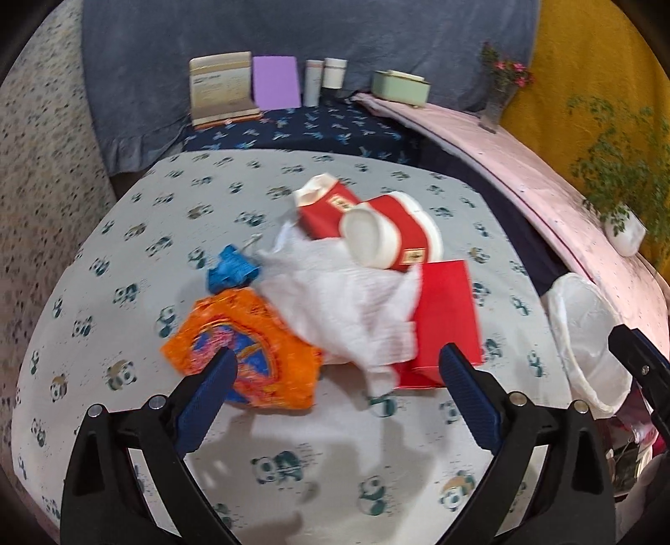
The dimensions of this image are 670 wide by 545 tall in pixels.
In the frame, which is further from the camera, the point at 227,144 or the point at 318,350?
the point at 227,144

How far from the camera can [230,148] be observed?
50.5 cm

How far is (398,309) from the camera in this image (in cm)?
15.1

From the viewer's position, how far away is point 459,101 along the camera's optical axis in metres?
0.944

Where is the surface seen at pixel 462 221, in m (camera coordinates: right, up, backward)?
(0.195, 0.078, -0.360)

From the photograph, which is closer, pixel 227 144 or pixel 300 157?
pixel 300 157

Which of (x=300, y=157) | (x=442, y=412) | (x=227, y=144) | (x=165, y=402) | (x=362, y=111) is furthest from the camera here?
(x=362, y=111)

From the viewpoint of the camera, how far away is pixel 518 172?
53.4 centimetres

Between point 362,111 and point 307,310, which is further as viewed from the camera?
point 362,111

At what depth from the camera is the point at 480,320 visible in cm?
24.2

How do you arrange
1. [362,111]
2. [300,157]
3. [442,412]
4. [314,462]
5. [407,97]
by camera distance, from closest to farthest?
[314,462]
[442,412]
[300,157]
[407,97]
[362,111]

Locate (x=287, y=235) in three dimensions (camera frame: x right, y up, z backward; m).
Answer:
(-0.047, 0.035, -0.244)

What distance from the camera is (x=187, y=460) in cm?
12.7

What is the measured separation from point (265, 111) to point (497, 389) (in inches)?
35.85

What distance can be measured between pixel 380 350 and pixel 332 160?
1.255 feet

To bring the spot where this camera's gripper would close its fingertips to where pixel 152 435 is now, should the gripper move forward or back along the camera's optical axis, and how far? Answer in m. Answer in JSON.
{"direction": "back", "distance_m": 0.083}

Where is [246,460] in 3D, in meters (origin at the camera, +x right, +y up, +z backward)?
(-0.064, -0.133, -0.139)

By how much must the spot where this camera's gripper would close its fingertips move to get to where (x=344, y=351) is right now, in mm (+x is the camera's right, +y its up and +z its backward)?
(6, -12, -17)

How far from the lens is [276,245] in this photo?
0.801ft

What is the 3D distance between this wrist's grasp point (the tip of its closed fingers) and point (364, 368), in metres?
0.028

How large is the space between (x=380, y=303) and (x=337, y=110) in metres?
0.892

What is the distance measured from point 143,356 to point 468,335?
0.854 ft

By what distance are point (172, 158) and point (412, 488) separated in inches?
24.89

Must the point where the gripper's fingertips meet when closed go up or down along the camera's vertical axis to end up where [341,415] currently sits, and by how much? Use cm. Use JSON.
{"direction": "down", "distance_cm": 7.2}

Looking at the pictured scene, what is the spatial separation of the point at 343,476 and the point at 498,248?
0.359 metres

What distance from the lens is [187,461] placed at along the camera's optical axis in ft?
0.417

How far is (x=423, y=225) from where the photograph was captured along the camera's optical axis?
23.1 centimetres
